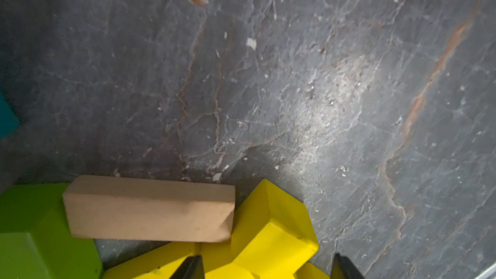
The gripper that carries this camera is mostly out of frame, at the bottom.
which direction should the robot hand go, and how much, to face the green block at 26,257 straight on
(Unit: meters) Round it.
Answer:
Left by 0.09 metres; up by 0.01 metres
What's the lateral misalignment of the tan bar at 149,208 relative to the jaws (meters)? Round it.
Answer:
Left by 0.05 metres
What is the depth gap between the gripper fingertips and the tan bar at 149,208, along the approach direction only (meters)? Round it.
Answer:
0.02 metres
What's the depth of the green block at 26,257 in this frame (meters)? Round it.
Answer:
0.09 metres
